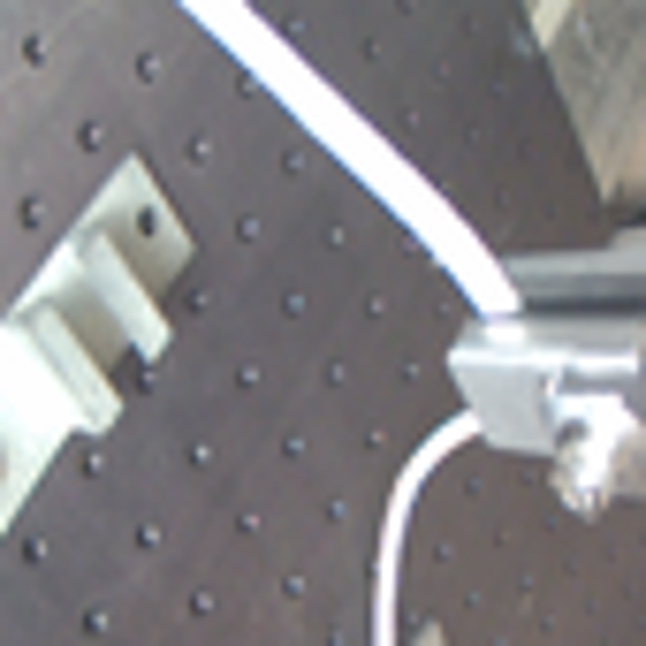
What is the Euclidean distance between the surface at (x=558, y=573) and the clip at (x=49, y=361)? [cm] Answer in a sentence. Answer: The clip at (x=49, y=361) lies at a distance from the surface at (x=558, y=573) of about 24.5 cm.
Of the two, the clip at (x=49, y=361) and the surface at (x=117, y=224), which one is farther back? Answer in a sentence. Answer: Of the clip at (x=49, y=361) and the surface at (x=117, y=224), the one farther from the camera is the surface at (x=117, y=224).
How far is the surface at (x=558, y=573) from where the picture was taken? [cm] Tell me briefly. Answer: The surface at (x=558, y=573) is at a depth of 34.5 cm.
Depth estimate for the surface at (x=178, y=163), please. [cm] Answer in a sentence. Answer: As far as I can tell, the surface at (x=178, y=163) is 23.6 cm from the camera.
What's the distance to the surface at (x=87, y=125) from the camera position? [cm] Answer in a sentence. Answer: The range from the camera to the surface at (x=87, y=125) is 22.2 cm.
So which is further, the surface at (x=163, y=611) or the surface at (x=619, y=87)? Answer in a sentence. Answer: Between the surface at (x=163, y=611) and the surface at (x=619, y=87), the object deeper in the scene is the surface at (x=619, y=87).
